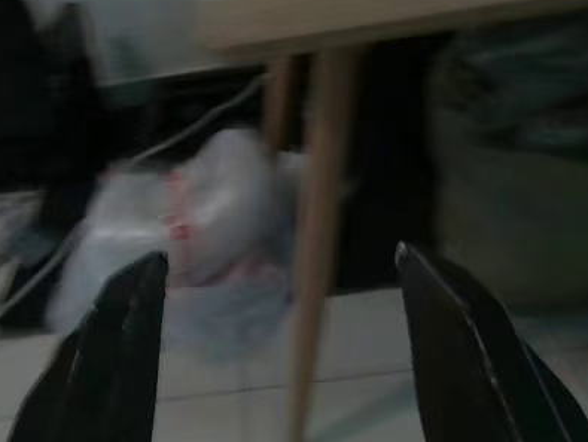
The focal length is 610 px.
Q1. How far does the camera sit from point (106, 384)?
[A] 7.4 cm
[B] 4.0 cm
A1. [A] 7.4 cm

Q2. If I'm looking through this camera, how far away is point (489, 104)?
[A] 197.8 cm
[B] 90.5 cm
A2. [B] 90.5 cm

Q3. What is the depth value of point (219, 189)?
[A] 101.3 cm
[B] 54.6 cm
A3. [A] 101.3 cm

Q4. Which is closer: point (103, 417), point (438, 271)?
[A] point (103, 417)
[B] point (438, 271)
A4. [A] point (103, 417)

